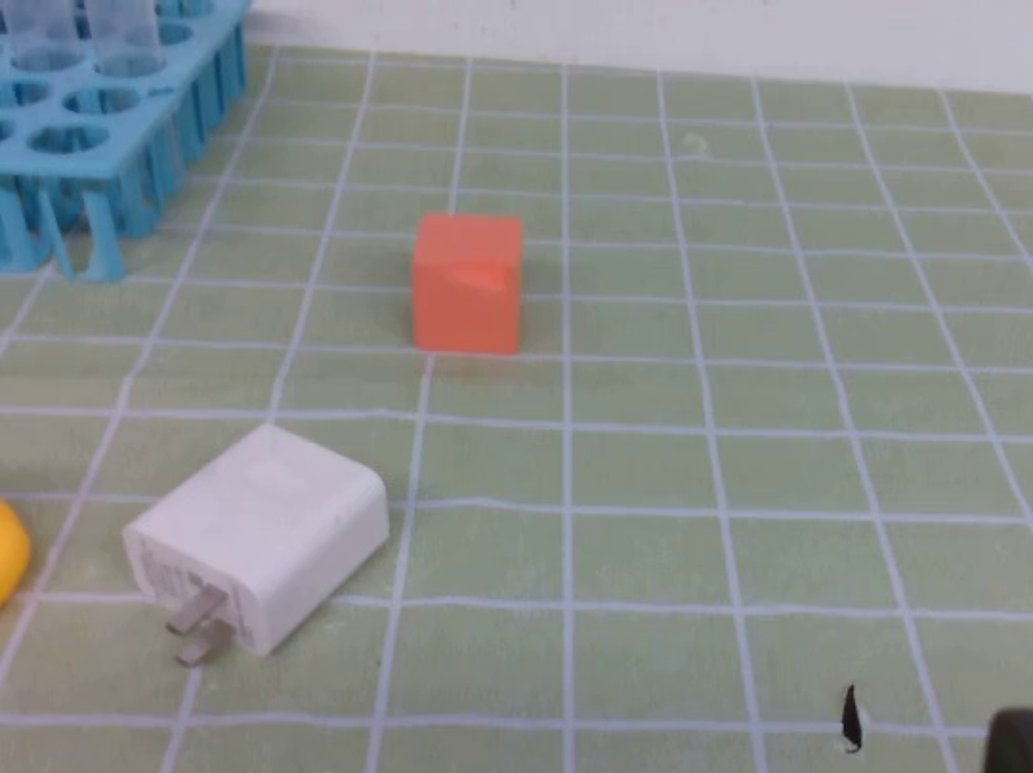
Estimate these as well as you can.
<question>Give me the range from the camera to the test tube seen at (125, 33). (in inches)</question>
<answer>18.3 inches.</answer>
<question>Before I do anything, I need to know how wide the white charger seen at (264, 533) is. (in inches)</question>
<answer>2.5 inches.</answer>
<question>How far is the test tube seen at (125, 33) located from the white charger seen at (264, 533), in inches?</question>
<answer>10.5 inches.</answer>
